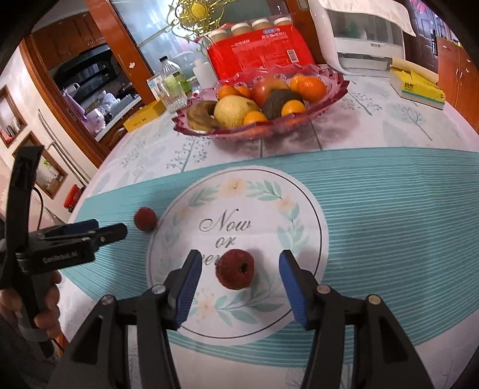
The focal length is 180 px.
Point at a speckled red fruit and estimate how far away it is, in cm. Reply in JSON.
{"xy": [235, 266], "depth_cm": 13.2}
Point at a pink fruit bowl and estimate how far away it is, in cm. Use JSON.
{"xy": [260, 130], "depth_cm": 16.7}
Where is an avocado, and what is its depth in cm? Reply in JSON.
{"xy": [278, 97], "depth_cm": 21.5}
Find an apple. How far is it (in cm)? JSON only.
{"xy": [262, 89], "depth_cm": 25.7}
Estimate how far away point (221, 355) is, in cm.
11.3
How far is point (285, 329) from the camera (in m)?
0.115
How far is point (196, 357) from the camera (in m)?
0.117
